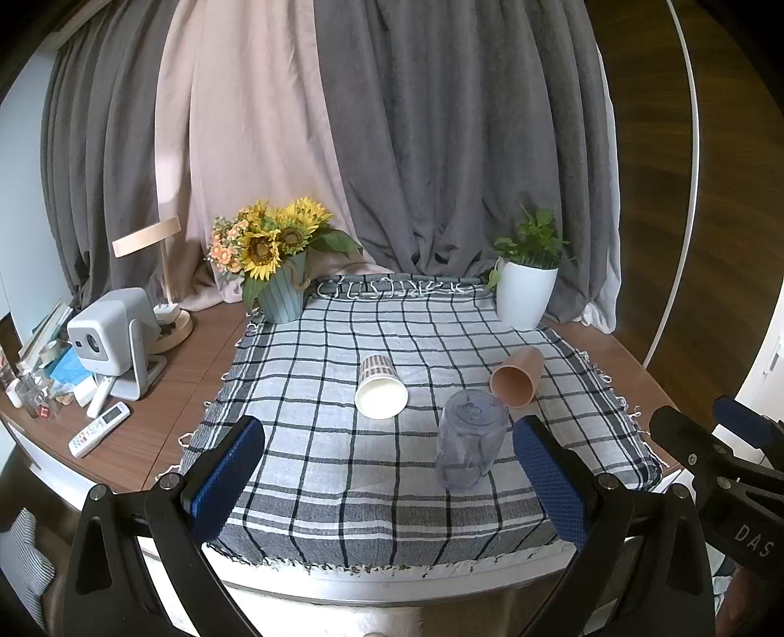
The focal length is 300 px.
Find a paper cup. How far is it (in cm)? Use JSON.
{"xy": [379, 387], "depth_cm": 41.1}
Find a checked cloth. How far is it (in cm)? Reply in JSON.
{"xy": [343, 470], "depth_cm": 35.0}
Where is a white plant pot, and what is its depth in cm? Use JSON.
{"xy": [525, 288], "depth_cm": 58.7}
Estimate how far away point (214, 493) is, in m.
0.067
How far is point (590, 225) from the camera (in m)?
0.547
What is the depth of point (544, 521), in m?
0.277
